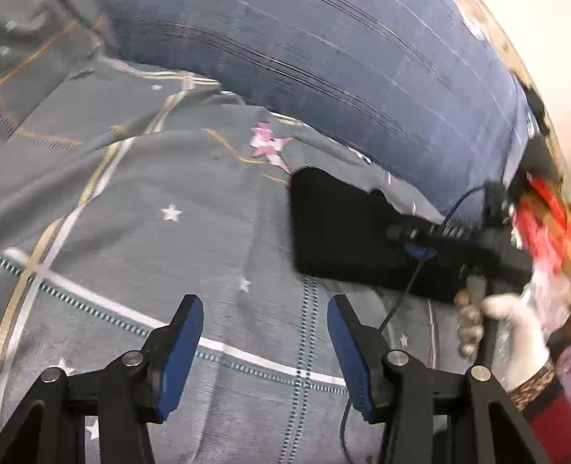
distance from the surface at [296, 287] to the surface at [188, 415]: 149 millimetres
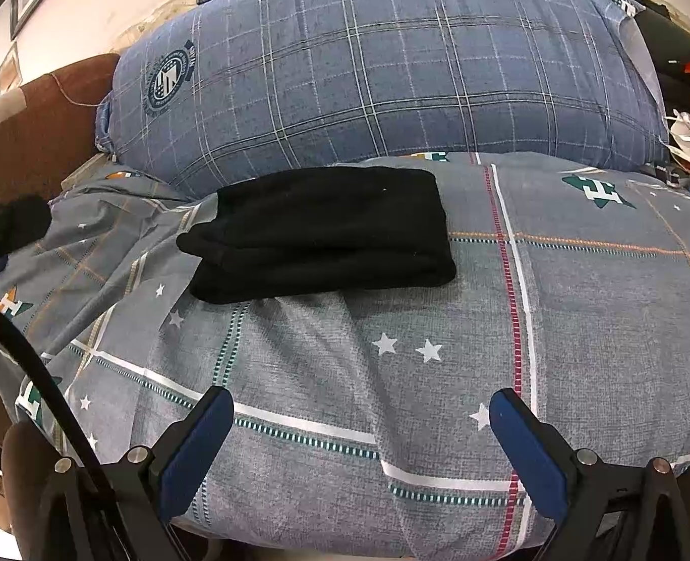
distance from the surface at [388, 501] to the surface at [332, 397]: 75 millimetres
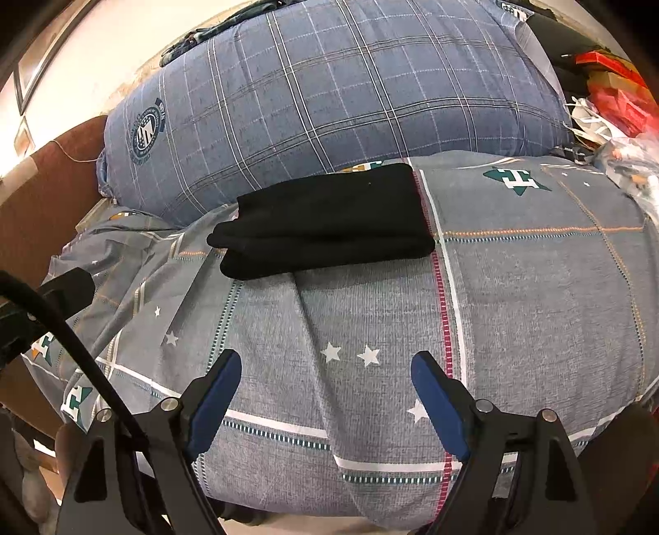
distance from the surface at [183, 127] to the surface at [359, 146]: 403 millimetres
